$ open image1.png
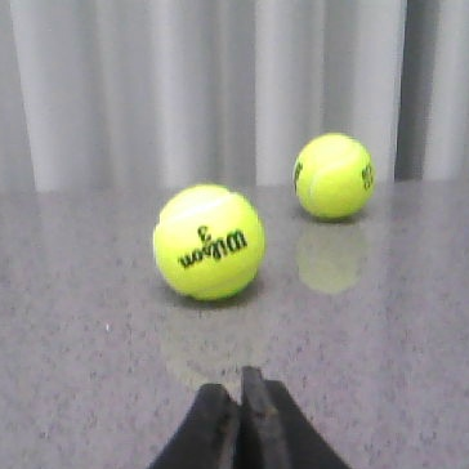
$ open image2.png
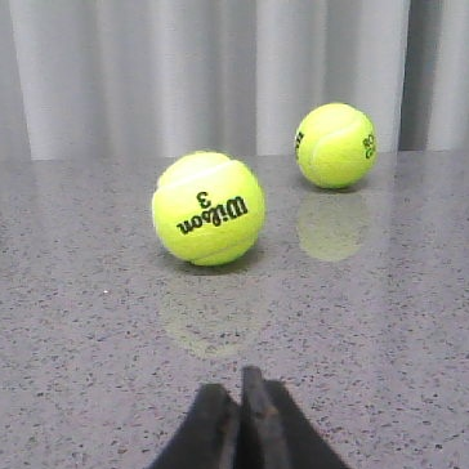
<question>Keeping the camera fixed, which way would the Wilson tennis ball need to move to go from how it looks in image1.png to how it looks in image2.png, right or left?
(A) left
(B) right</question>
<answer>A</answer>
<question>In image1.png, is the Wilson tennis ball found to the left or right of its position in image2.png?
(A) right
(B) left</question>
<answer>A</answer>
